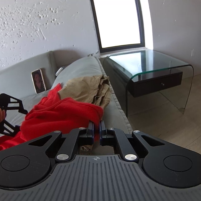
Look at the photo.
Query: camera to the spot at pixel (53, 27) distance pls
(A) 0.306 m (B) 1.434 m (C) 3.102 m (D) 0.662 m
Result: D
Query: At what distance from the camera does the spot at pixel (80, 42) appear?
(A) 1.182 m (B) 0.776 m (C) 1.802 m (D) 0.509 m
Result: B
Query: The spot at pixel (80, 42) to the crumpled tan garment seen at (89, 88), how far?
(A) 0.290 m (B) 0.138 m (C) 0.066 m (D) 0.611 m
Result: D
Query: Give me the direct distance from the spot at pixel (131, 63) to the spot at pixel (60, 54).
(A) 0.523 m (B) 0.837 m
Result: A
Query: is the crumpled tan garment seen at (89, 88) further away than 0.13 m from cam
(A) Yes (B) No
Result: A
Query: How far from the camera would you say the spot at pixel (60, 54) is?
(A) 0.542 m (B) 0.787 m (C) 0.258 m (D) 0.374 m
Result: B
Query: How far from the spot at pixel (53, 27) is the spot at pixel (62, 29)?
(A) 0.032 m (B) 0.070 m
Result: B
